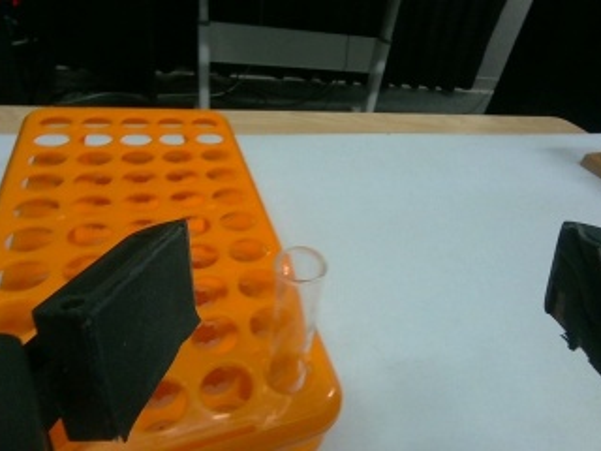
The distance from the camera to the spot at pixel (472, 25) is 89.2 inches.
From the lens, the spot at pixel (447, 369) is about 8.5 inches away.
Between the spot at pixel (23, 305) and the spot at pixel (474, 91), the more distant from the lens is the spot at pixel (474, 91).
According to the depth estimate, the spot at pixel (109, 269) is 2.9 inches from the camera.
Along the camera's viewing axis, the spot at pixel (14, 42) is 54.7 inches out.
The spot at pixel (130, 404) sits 2.8 inches from the camera.
